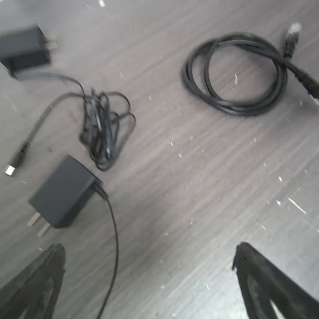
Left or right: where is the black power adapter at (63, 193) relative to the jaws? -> Left
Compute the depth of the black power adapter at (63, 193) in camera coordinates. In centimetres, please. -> 15.0 centimetres
